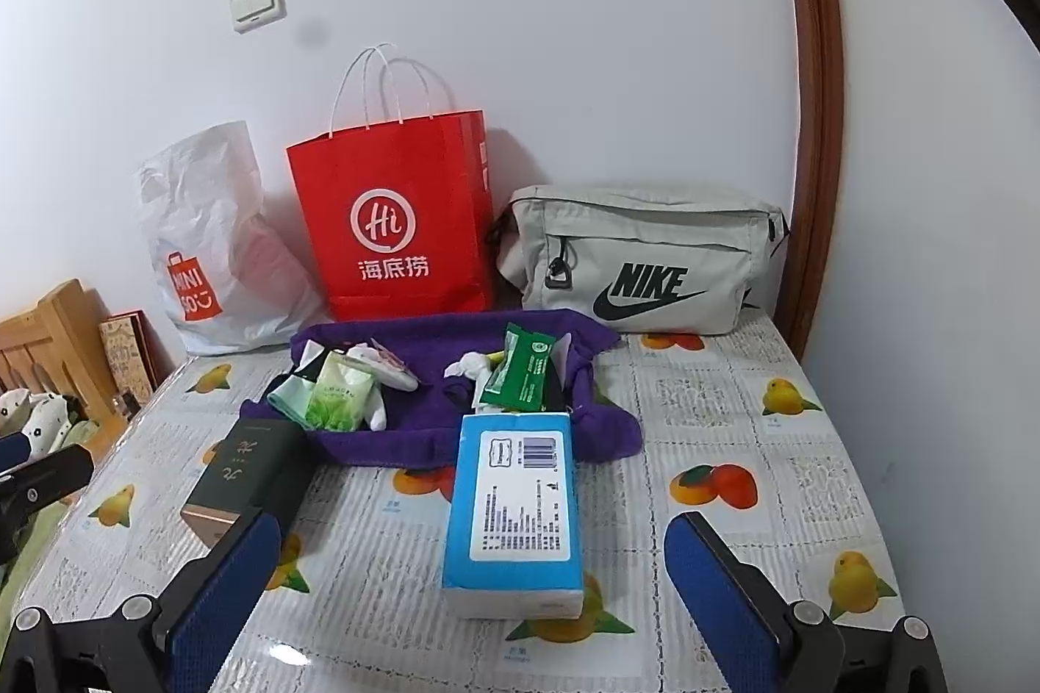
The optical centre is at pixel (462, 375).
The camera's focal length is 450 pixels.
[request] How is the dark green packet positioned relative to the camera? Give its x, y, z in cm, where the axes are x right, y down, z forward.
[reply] (4.9, -1.0, 44.0)
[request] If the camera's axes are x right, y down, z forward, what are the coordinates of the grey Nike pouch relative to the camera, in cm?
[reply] (19.7, -14.5, 49.2)
